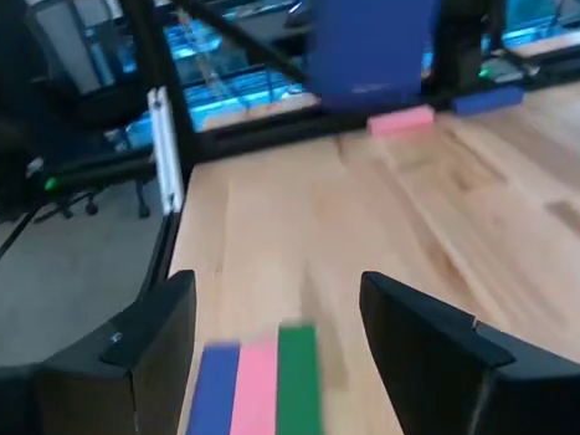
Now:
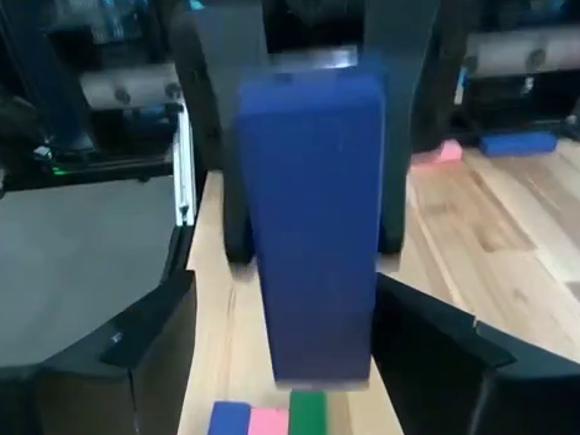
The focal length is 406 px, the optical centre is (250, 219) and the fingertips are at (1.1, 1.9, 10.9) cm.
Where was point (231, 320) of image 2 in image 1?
[220, 279]
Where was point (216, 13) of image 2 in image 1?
out of view
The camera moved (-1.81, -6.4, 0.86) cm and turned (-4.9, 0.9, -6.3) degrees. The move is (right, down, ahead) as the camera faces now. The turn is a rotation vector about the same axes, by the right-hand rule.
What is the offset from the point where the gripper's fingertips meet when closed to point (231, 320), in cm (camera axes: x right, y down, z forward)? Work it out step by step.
Match in image 1: (220, 279)
Lens distortion: small
With the camera's turn undone = (220, 279) rotated by (4.9, -0.9, 6.3) degrees = (209, 240)
Parallax in y = 240 − 320 = -80 px
Pixels from centre = 240 − 219 = 21 px
Depth = (focal length × move down − pixels from centre × move ahead) / parallax = (406 × (-6.4) − 21 × 0.86) / (-80) = (-2598.4 − 18.06) / (-80) = -2616.46 / (-80) = 32.7 cm
Right of the camera = (x − centre x) × depth / focal length = (231 − 250) × 32.7 / 406 = -1.5 cm
Down from the camera = (y − centre y) × depth / focal length = (320 − 219) × 32.7 / 406 = 8.1 cm
Offset = (right, down, depth) − fingertips = (-1.5, 8.1, 32.7) − (1.1, 1.9, 10.9) = (-2.6, 6.2, 21.8) cm
Between the fingers? no
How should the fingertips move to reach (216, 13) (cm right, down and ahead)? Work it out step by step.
Match in image 1: out of view, so can't triangulate
Depth ≈ 10.9 cm
Right of the camera = (x − centre x) × depth / focal length = (216 − 250) × 10.9 / 406 = -0.9 cm
Down from the camera = (y − centre y) × depth / focal length = (13 − 219) × 10.9 / 406 = -5.5 cm
Offset = (right, down, depth) − fingertips = (-0.9, -5.5, 10.9) − (1.1, 1.9, 10.9) = (-2.0, -7.4, 0.0) cm
Between the fingers? no
